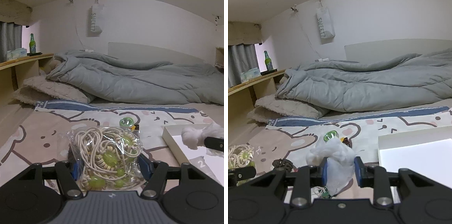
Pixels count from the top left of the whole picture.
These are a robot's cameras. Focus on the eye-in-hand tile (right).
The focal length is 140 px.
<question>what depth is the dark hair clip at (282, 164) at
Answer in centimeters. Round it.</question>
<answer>41cm</answer>
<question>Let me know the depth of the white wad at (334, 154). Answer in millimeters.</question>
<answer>124mm</answer>
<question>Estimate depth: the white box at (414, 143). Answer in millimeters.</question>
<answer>412mm</answer>
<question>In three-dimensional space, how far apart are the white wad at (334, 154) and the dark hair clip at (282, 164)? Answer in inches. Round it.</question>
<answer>14in</answer>
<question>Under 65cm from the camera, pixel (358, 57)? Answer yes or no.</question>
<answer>no</answer>
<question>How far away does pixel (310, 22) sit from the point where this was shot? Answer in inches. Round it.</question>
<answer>46in</answer>
